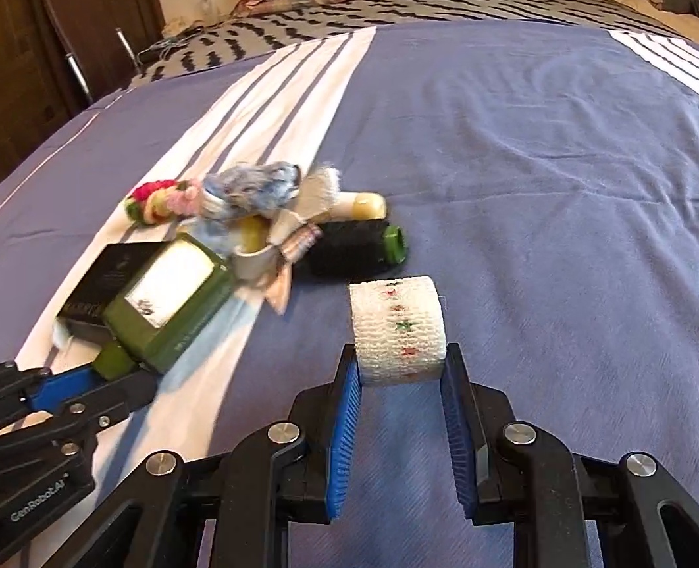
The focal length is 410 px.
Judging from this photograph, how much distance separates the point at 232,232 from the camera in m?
0.207

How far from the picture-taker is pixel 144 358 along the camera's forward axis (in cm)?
16.8

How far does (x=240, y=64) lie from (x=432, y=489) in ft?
2.498

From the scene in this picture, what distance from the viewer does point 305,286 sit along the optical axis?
0.675 ft

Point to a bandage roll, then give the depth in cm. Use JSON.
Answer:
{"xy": [395, 330], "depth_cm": 11.0}

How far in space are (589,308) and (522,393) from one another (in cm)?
5.4

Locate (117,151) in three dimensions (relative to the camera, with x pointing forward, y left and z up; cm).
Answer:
(46.4, 32.1, 17.2)

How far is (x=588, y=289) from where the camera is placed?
0.163 meters

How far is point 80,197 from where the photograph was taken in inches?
15.08

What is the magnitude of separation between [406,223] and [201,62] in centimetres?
87.0

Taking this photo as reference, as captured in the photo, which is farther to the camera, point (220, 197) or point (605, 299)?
point (220, 197)

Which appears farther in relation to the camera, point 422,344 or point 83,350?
point 83,350

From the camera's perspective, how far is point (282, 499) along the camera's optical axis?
6.9 cm

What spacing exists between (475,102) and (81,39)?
1.666m

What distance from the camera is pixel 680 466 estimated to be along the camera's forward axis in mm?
97

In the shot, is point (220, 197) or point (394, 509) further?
point (220, 197)

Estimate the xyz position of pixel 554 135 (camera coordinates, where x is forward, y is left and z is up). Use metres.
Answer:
(0.276, -0.161, 0.117)

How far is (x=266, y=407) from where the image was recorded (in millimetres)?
160
